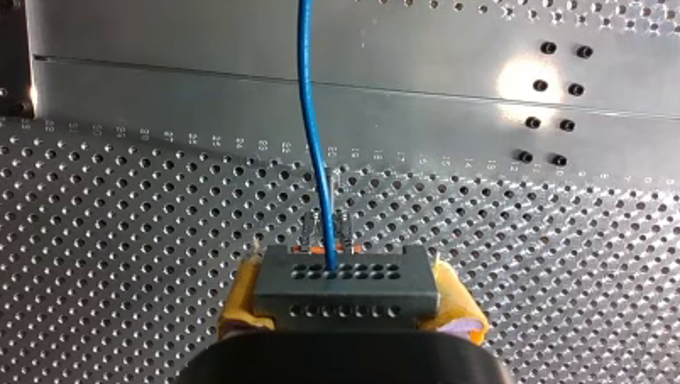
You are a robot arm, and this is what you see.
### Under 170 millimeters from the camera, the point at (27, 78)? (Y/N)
N

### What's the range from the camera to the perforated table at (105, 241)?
approx. 462 millimeters

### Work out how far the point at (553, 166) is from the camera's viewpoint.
approx. 449 millimeters

